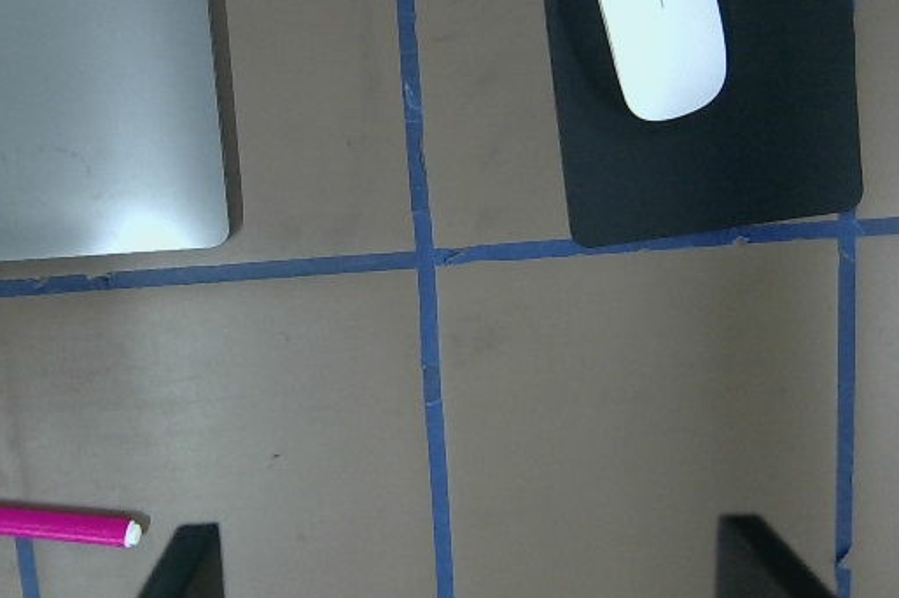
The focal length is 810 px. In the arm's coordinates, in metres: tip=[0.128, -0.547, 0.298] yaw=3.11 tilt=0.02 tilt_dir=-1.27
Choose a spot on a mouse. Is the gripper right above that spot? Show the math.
Mouse: pixel (655, 9)
Going straight down, the gripper lands at: (431, 308)
Error right in the image ≈ 0.115 m
Error up in the image ≈ 0.159 m
Image right, in the arm's axes = (cos(yaw), sin(yaw)) = (cos(3.11), sin(3.11)) = (-1.000, 0.032)
Image up, in the arm's axes = (-sin(yaw), cos(yaw)) = (-0.032, -1.000)
Move = error right × image right + error up × image up = 0.115 × (-1.000, 0.032) + 0.159 × (-0.032, -1.000) = (-0.120, -0.155) m
New position = tip + move = (0.128, -0.547) + (-0.120, -0.155) = (0.008, -0.702) m
Distance to move = √((-0.120)² + (-0.155)²) = 0.196 m
Lined up (within 0.02 m)? 0.196 ≥ 0.02, so no
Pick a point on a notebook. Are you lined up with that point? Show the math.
Notebook: pixel (18, 55)
Going straight down, the gripper lands at: (431, 308)
Error right in the image ≈ -0.220 m
Error up in the image ≈ 0.143 m
Image right, in the arm's axes = (cos(yaw), sin(yaw)) = (cos(3.11), sin(3.11)) = (-1.000, 0.032)
Image up, in the arm's axes = (-sin(yaw), cos(yaw)) = (-0.032, -1.000)
Move = error right × image right + error up × image up = -0.220 × (-1.000, 0.032) + 0.143 × (-0.032, -1.000) = (0.215, -0.150) m
New position = tip + move = (0.128, -0.547) + (0.215, -0.150) = (0.343, -0.697) m
Distance to move = √(0.215² + (-0.150)²) = 0.262 m
Lined up (within 0.02 m)? 0.262 ≥ 0.02, so no
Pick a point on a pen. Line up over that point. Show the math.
Pen: pixel (25, 523)
Going straight down, the gripper lands at: (431, 308)
Error right in the image ≈ -0.235 m
Error up in the image ≈ -0.122 m
Image right, in the arm's axes = (cos(yaw), sin(yaw)) = (cos(3.11), sin(3.11)) = (-1.000, 0.032)
Image up, in the arm's axes = (-sin(yaw), cos(yaw)) = (-0.032, -1.000)
Move = error right × image right + error up × image up = -0.235 × (-1.000, 0.032) + (-0.122) × (-0.032, -1.000) = (0.239, 0.114) m
New position = tip + move = (0.128, -0.547) + (0.239, 0.114) = (0.367, -0.433) m
Distance to move = √(0.239² + 0.114²) = 0.265 m
Lined up already (within 0.02 m)? 0.265 ≥ 0.02, so no
